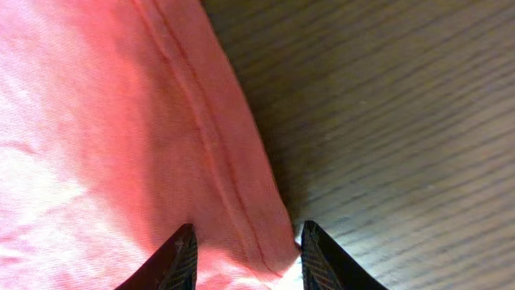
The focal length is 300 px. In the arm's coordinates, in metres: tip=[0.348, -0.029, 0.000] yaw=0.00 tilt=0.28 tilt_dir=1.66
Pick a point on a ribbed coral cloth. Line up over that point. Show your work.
Ribbed coral cloth: pixel (111, 150)
Spot straight below the gripper: (247, 236)
Error right in the image ≈ -0.048 m
Error up in the image ≈ 0.029 m
Image right, in the arm's axes = (cos(yaw), sin(yaw)) = (cos(0.00), sin(0.00)) = (1.000, 0.000)
Image up, in the arm's axes = (-sin(yaw), cos(yaw)) = (0.000, 1.000)
Move = error right × image right + error up × image up = -0.048 × (1.000, 0.000) + 0.029 × (0.000, 1.000) = (-0.048, 0.029) m
Goal = tip + move = (0.348, -0.029) + (-0.048, 0.029) = (0.300, 0.000) m
Distance to move = √((-0.048)² + 0.029²) = 0.056 m
Already lined up (within 0.02 m)? 0.056 ≥ 0.02, so no
